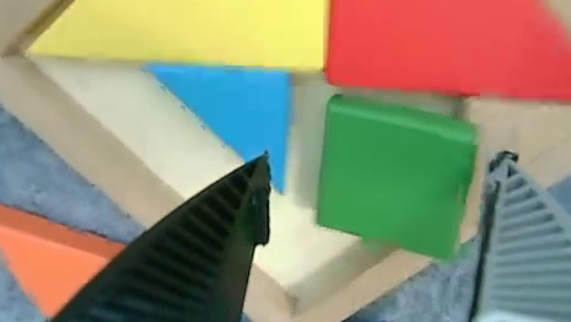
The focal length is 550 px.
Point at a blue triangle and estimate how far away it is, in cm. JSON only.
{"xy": [237, 106], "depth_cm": 13.2}
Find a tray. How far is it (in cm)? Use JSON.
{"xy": [3, 68], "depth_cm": 13.1}
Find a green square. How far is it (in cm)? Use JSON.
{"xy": [396, 175], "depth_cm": 13.1}
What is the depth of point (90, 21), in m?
0.13
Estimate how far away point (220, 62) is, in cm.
12.8
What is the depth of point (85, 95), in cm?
14.0
